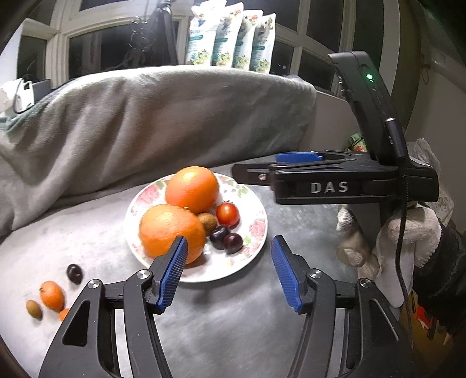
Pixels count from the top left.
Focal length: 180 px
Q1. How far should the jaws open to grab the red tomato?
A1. 2.9 cm

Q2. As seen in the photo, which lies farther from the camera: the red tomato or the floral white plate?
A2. the red tomato

